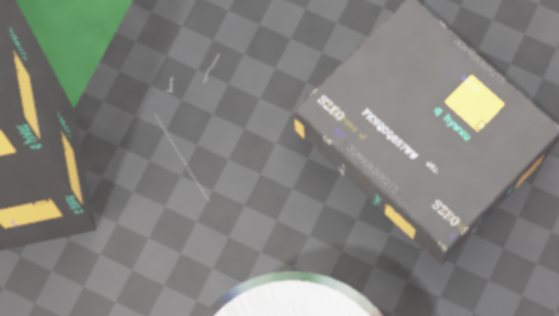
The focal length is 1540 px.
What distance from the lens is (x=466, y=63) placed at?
605 millimetres

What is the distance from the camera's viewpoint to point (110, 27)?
2.116 feet

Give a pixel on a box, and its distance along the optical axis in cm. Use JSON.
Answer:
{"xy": [426, 129], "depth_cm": 59.8}

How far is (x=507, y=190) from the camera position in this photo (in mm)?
600

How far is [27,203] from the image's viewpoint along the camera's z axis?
0.563m

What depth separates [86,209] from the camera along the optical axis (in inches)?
23.63

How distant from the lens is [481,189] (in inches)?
23.25
